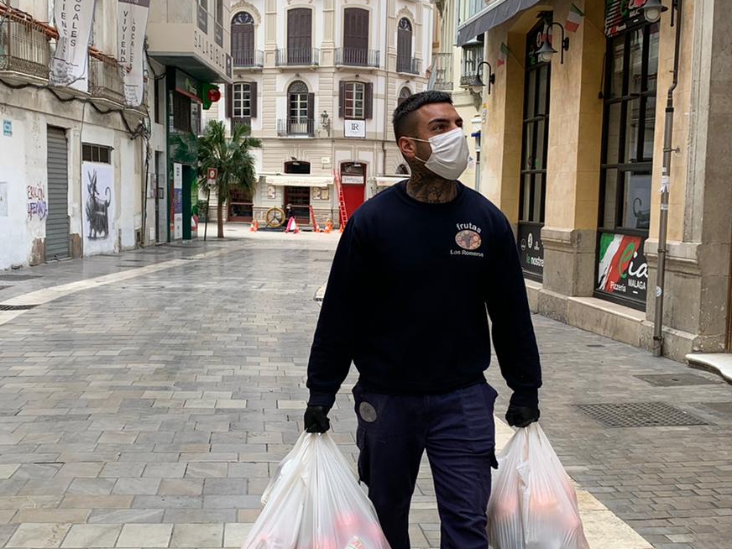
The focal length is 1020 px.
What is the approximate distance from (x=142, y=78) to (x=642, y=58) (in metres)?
17.8

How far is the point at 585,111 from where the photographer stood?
13.1 m

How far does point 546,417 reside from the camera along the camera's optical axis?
24.2ft

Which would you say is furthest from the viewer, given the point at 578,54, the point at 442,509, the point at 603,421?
the point at 578,54

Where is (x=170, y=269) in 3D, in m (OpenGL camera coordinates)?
(-4.16, 0.09, -21.63)

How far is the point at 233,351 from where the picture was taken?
1019 centimetres

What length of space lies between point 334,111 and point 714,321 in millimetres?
48998

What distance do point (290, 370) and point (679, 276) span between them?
12.8 feet

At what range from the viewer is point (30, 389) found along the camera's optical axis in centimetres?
788

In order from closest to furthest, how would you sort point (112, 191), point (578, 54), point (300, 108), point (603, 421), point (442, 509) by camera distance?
point (442, 509), point (603, 421), point (578, 54), point (112, 191), point (300, 108)

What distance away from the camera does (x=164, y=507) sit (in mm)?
4962

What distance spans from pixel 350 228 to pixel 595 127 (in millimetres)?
10343

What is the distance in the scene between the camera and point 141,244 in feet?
99.4

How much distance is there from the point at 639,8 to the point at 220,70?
26.2 m

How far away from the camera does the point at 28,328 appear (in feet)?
37.7

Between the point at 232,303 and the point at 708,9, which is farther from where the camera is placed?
the point at 232,303

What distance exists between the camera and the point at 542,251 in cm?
1555

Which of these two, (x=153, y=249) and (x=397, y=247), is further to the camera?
(x=153, y=249)

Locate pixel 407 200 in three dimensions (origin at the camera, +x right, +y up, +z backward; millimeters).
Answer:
(134, 241, -3351)

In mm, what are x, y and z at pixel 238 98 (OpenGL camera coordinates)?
(-7306, 10054, -58649)

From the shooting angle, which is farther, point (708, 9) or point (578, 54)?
point (578, 54)

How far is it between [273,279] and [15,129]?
5.88 meters

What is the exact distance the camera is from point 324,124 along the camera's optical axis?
188ft
